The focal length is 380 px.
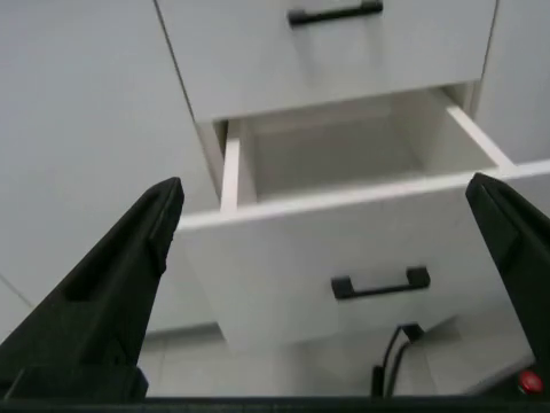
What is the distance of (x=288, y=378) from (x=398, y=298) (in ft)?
1.282

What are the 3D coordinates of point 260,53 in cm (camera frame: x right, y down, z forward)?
(-1.6, -17.6, 43.5)

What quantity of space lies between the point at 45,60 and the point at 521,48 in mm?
561

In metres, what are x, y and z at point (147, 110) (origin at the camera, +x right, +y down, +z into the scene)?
(-0.155, -0.116, 0.469)

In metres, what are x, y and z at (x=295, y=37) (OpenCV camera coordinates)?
(0.023, -0.191, 0.426)

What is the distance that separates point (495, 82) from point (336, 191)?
0.272 m

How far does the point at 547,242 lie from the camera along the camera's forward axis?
93 millimetres

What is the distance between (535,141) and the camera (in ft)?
1.739

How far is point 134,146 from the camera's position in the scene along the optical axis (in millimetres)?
496

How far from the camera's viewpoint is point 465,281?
41.2cm

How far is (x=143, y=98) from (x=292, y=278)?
0.277 m

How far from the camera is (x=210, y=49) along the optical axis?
430 mm

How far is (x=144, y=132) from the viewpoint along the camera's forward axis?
0.486 metres

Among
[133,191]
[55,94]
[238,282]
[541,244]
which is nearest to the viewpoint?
[541,244]

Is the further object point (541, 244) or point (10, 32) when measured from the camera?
point (10, 32)

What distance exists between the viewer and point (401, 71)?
1.496 ft

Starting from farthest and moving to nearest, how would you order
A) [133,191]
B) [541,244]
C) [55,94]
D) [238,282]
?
[133,191] → [55,94] → [238,282] → [541,244]

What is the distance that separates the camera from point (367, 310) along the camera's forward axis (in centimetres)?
43.5

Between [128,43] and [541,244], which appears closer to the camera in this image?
[541,244]

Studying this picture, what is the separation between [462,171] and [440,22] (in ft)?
0.614

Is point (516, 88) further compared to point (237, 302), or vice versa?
point (516, 88)

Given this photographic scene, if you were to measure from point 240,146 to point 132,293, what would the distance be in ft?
1.370

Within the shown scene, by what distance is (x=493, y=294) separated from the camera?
17.08 inches
